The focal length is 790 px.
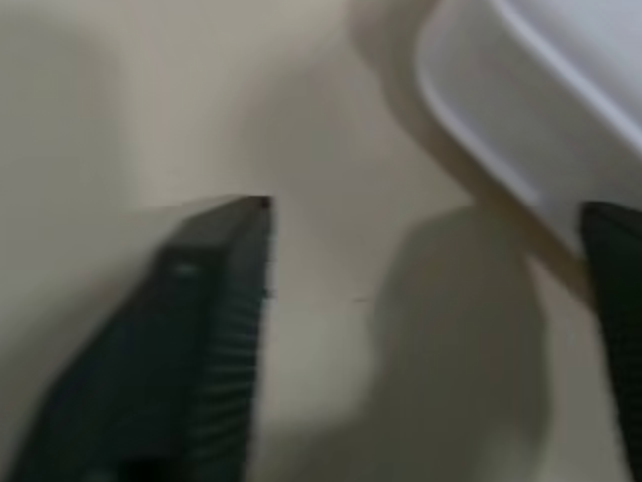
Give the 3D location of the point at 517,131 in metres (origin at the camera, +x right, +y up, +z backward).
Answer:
(0.026, 0.015, -0.103)

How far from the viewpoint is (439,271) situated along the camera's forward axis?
114mm

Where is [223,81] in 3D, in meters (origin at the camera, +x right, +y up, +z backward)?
(-0.014, 0.024, -0.116)

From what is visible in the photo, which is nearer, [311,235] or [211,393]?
[211,393]

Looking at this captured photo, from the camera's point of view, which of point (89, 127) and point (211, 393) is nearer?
point (211, 393)

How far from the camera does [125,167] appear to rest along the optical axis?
109 mm

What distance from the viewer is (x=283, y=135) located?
115 millimetres

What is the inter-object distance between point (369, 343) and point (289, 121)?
3.4cm

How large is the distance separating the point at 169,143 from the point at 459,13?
4.4 cm

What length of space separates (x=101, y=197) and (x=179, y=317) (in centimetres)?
3.9

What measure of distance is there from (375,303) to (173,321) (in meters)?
0.042

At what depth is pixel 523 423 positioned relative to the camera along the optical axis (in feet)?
0.357

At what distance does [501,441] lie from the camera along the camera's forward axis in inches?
4.22

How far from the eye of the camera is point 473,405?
10.8cm

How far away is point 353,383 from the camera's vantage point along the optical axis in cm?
10.5

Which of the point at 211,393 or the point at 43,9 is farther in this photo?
the point at 43,9

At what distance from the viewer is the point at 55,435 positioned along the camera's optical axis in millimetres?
67

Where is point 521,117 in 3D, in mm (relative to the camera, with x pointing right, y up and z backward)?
(26, 16, -101)

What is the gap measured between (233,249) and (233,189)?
0.031 meters

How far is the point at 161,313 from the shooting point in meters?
0.074

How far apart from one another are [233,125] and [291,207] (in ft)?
0.048
